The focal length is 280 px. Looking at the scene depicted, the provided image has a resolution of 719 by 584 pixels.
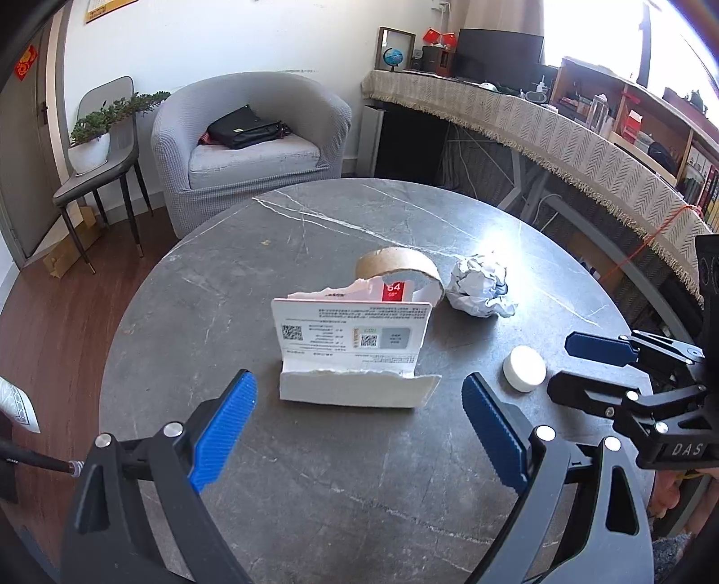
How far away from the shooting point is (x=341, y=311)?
0.126 meters

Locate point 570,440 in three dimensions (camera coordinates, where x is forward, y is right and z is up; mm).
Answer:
(122, 140, -93)

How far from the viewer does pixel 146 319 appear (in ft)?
0.501

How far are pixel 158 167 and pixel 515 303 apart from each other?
974mm

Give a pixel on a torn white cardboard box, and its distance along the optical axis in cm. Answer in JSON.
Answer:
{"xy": [355, 355], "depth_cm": 14.4}

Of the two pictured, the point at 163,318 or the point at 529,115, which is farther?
the point at 529,115

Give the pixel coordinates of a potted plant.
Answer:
(90, 144)

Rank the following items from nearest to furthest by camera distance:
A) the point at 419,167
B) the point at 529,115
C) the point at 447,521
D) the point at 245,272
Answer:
the point at 447,521 < the point at 245,272 < the point at 529,115 < the point at 419,167

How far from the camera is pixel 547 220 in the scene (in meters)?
0.914

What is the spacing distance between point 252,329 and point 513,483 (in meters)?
0.156

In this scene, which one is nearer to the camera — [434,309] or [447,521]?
[447,521]

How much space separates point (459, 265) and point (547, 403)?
11.5 centimetres

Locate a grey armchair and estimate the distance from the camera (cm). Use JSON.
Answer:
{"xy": [255, 165], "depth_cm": 81.2}

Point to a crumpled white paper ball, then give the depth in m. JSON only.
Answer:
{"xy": [481, 288], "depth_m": 0.162}

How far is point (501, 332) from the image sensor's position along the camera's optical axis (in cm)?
18.1

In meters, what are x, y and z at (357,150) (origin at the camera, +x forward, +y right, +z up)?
(1.529, 0.005, 0.904)

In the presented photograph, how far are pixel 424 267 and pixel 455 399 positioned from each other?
78 mm

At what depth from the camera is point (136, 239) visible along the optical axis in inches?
34.70

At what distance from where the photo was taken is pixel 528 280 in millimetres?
229

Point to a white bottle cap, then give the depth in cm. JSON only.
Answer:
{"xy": [525, 369], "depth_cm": 14.8}

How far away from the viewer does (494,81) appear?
94.1 centimetres

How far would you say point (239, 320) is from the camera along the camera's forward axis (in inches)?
6.49

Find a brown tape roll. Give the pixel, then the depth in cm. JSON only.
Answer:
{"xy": [396, 265], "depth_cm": 15.3}
